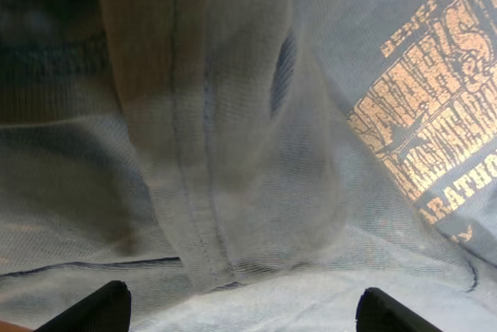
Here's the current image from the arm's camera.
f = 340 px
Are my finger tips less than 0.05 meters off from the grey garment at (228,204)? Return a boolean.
true

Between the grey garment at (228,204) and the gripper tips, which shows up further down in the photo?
the gripper tips

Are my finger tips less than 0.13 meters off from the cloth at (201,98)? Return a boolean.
true

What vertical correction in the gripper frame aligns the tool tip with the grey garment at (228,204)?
0.026 meters up

